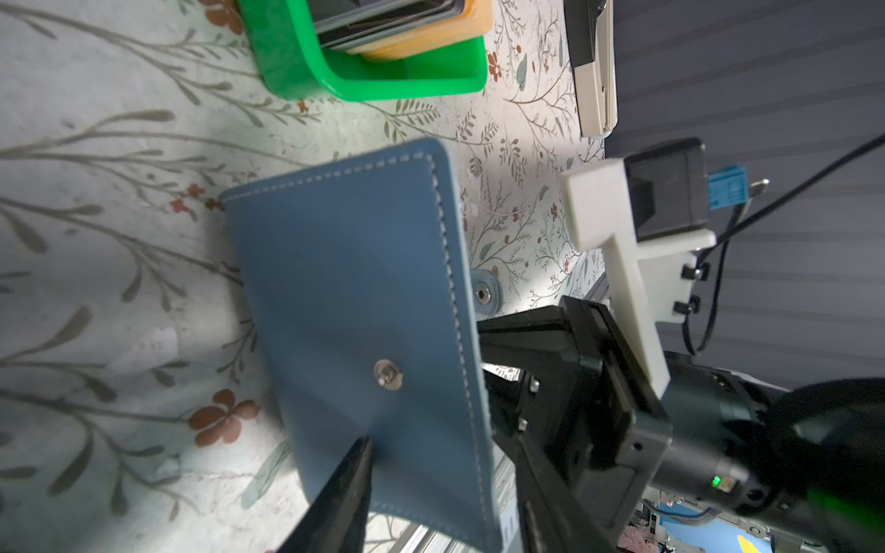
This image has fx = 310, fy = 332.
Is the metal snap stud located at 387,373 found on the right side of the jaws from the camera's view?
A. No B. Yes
A. No
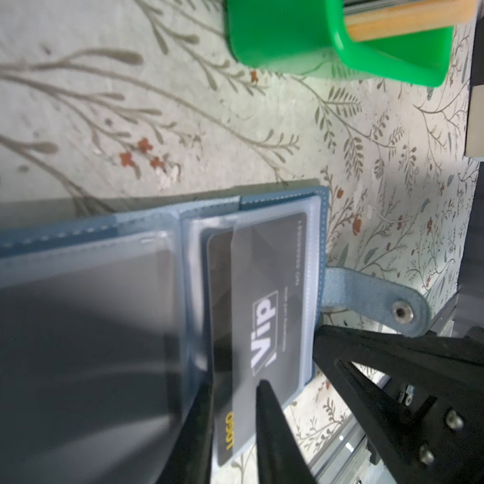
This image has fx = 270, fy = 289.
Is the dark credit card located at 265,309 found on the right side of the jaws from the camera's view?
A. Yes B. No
A. Yes
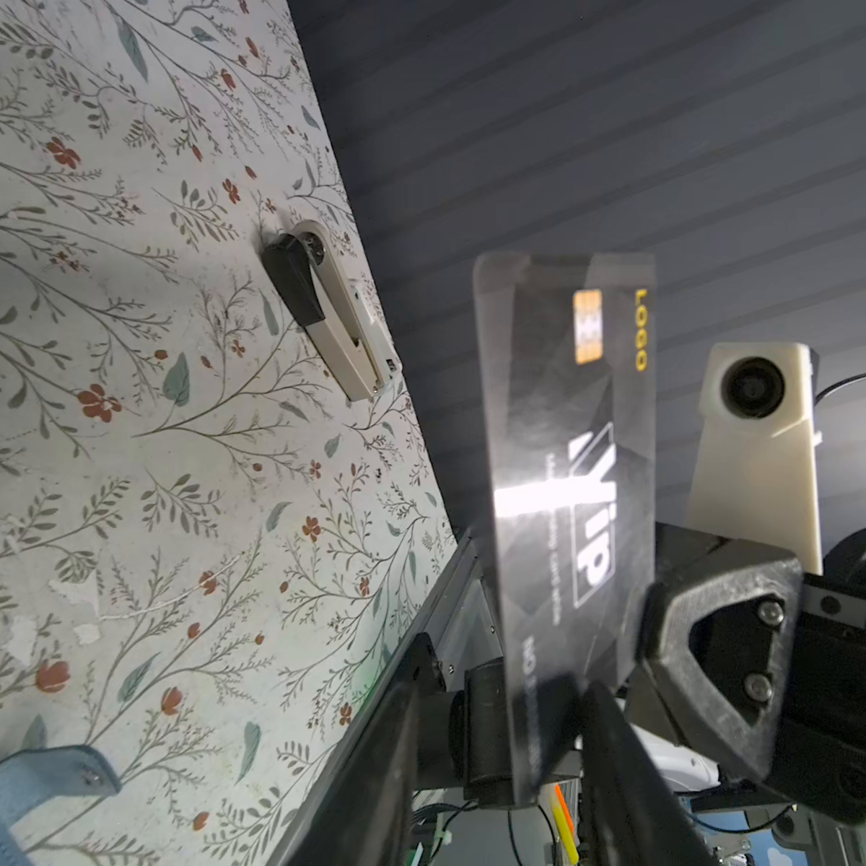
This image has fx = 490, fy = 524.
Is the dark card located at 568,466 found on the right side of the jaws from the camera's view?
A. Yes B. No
A. Yes
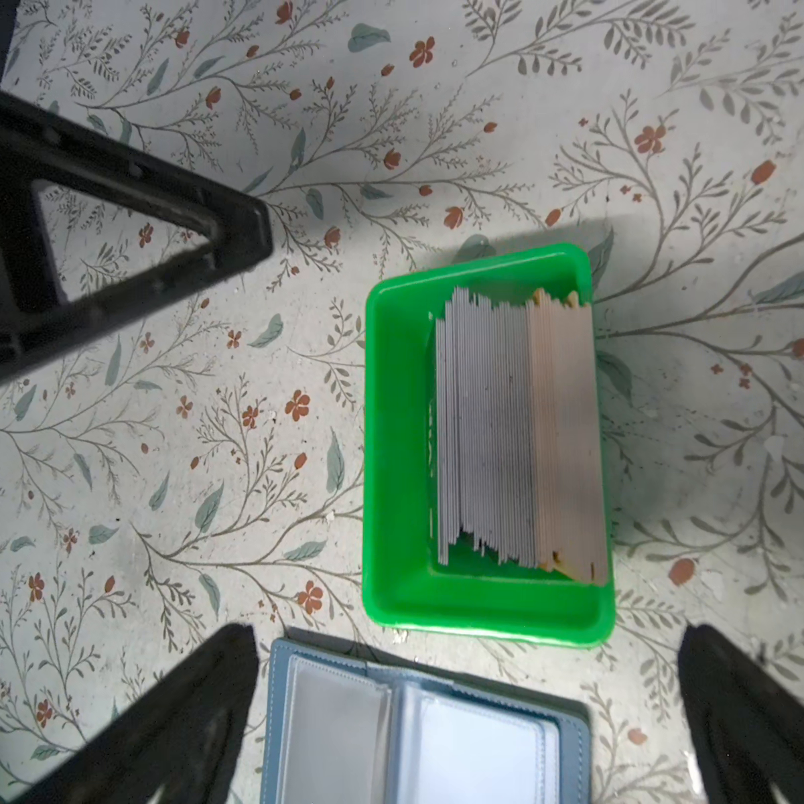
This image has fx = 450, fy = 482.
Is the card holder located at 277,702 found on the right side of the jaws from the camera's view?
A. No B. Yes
A. No
